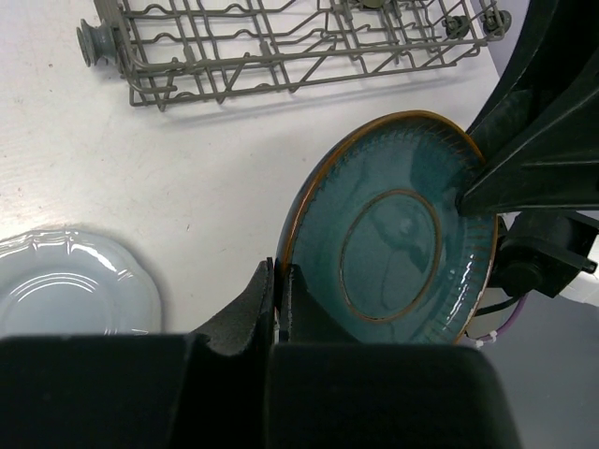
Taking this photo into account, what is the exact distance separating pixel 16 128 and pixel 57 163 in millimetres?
39

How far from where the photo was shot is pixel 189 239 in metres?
0.34

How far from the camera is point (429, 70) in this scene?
517 millimetres

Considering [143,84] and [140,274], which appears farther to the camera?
[143,84]

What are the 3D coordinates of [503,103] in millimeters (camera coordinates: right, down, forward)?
(111, -67, 197)

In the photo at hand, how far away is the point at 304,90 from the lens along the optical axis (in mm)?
420

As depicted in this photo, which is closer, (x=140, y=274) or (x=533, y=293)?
(x=140, y=274)

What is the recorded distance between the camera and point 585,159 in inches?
6.81

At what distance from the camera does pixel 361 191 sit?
16.8 cm

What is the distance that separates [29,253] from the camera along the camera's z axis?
281 millimetres

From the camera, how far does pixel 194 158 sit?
353mm

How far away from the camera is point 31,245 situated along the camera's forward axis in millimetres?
283

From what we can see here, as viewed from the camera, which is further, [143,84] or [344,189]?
[143,84]

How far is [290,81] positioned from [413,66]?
7.20 inches

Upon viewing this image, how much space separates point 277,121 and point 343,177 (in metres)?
0.26

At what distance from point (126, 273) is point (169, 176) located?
0.314 ft

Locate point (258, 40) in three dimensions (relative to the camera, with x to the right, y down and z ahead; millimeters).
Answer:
(-43, -205, 400)
